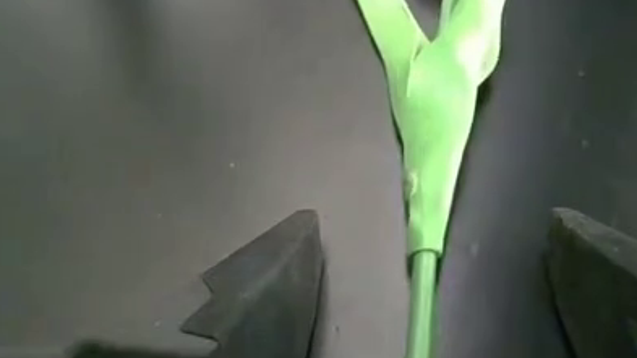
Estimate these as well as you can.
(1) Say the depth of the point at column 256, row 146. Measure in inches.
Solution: 5.4
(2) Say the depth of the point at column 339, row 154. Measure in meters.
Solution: 0.132
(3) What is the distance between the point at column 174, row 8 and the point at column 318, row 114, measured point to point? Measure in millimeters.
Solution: 71
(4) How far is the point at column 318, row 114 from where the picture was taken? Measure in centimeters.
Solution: 14.1
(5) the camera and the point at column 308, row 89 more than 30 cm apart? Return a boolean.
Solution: false
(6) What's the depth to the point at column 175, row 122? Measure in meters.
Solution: 0.147
